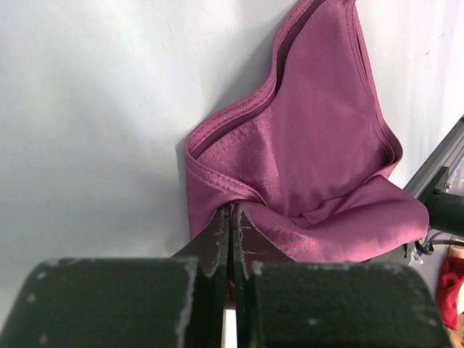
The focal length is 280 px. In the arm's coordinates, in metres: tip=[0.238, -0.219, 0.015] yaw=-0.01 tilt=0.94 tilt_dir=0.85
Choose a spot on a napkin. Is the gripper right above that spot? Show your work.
Napkin: pixel (312, 167)
Spot straight below the gripper: (217, 202)
Error right in the image: about 0.087 m
Error up in the image: about 0.009 m
Image right, in the arm's axes = (cos(yaw), sin(yaw)) = (cos(-0.01), sin(-0.01)) = (1.000, -0.010)
Image up, in the arm's axes = (-sin(yaw), cos(yaw)) = (0.010, 1.000)
Move = error right * image right + error up * image up = 0.087 * (1.000, -0.010) + 0.009 * (0.010, 1.000) = (0.087, 0.008) m
New position = tip + move = (0.238, -0.219) + (0.087, 0.008) = (0.325, -0.211) m
Distance to move = sqrt(0.087^2 + 0.008^2) = 0.087 m
Lined up (within 0.02 m)? 0.087 >= 0.02, so no
